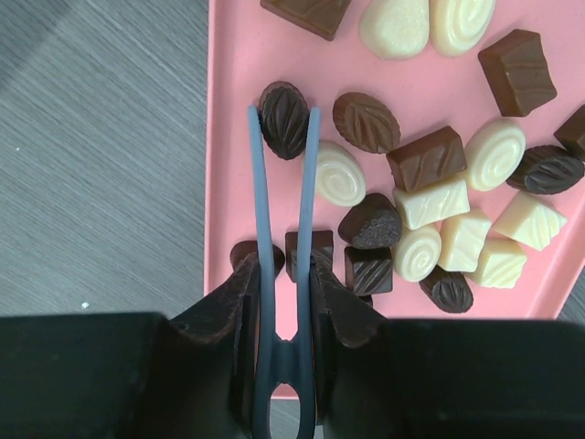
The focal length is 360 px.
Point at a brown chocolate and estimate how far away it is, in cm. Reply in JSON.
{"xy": [515, 66], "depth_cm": 15.8}
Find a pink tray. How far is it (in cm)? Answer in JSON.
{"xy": [430, 91], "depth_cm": 17.4}
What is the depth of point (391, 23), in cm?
14.6
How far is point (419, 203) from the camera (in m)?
0.18
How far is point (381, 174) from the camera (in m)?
0.19
